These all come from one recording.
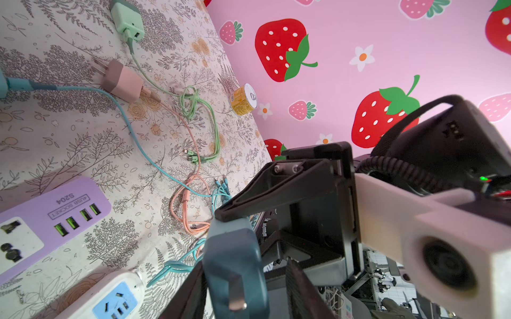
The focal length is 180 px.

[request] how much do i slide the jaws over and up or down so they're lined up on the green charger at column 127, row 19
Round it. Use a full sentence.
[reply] To face the green charger at column 127, row 19 head-on, the hand should translate 8 inches to the left and 6 inches up.
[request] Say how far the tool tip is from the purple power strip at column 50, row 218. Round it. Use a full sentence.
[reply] Measured at the fingertips, my distance to the purple power strip at column 50, row 218 is 8 inches.
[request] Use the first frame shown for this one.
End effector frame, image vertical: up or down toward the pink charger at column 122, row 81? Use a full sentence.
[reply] In the camera picture, the jaws need to travel toward the pink charger at column 122, row 81 by going up.
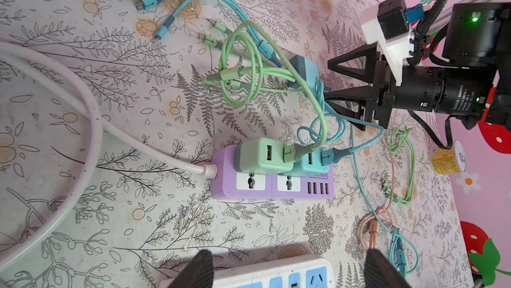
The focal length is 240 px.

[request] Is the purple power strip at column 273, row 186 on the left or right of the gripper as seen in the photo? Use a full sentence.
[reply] Compared with the jaws, the purple power strip at column 273, row 186 is off to the left.
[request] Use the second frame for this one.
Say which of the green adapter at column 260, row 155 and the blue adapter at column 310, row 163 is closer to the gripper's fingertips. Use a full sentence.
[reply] Considering the green adapter at column 260, row 155 and the blue adapter at column 310, row 163, the one nearest the gripper tips turns out to be the green adapter.
